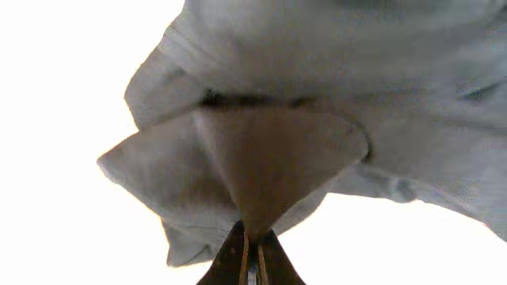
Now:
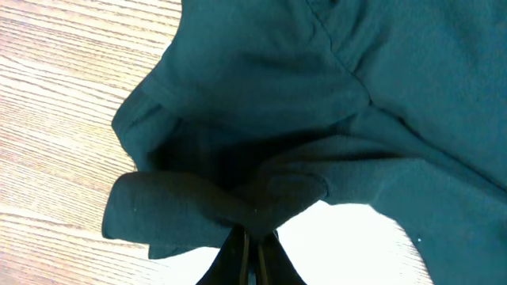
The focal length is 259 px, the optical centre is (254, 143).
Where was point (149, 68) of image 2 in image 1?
[171, 22]
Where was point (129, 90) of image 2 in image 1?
[147, 53]
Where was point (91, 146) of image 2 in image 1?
[105, 124]
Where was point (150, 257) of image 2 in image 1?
[169, 264]
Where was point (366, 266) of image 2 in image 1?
out of view
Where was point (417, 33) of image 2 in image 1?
out of view
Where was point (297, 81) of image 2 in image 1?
[390, 32]
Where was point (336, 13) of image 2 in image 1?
out of view
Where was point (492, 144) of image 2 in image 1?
out of view
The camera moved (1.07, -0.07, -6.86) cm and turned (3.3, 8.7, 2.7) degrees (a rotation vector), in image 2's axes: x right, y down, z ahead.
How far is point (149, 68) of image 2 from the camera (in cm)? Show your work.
In image 1: (171, 22)
Lens distortion: small
With the camera's turn undone = (171, 22) rotated by (-3.3, -8.7, -2.7) degrees = (122, 38)
Shift in y = 38 − 68 = -30 px
Pixels from centre = 38 − 143 = -105 px
Depth = (focal length × move down − pixels from centre × move ahead) / shift = (259 × (-0.07) − (-105) × (-6.86)) / (-30) = (-18.13 − 720.3) / (-30) = -738.43 / (-30) = 24.6 cm
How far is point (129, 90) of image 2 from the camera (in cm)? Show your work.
In image 1: (147, 53)
Lens distortion: small
With the camera's turn undone = (147, 53) rotated by (-3.3, -8.7, -2.7) degrees = (96, 69)
Shift in x = 96 − 129 = -33 px
Pixels from centre = 96 − 254 = -158 px
Depth = (focal length × move right − pixels from centre × move ahead) / shift = (259 × 1.07 − (-158) × (-6.86)) / (-33) = (277.13 − 1083.88) / (-33) = -806.75 / (-33) = 24.4 cm
